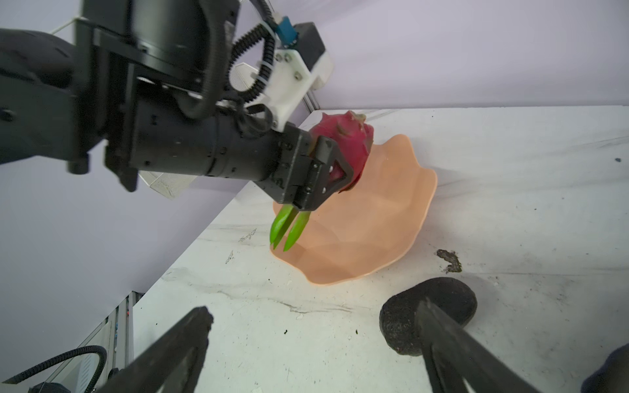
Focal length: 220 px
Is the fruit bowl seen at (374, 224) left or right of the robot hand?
right
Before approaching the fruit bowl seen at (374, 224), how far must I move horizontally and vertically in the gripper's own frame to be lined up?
right 10 centimeters and down 11 centimeters
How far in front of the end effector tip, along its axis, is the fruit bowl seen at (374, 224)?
approximately 22 centimeters
